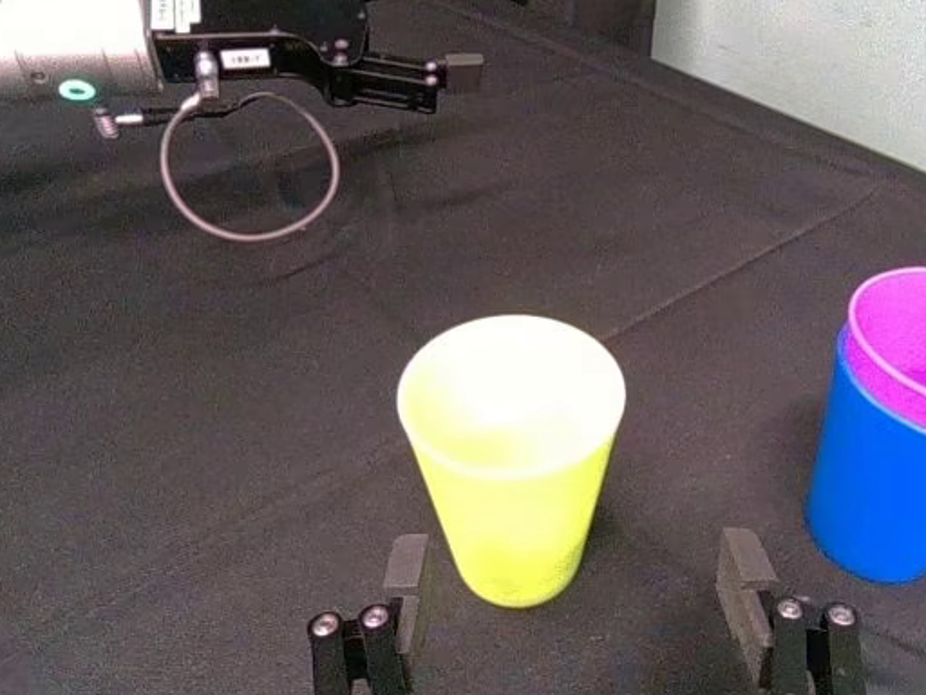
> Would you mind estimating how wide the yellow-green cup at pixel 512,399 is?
5.6 cm
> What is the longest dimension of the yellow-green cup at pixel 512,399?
8.6 cm
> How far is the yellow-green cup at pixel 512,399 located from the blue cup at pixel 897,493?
11.9 cm
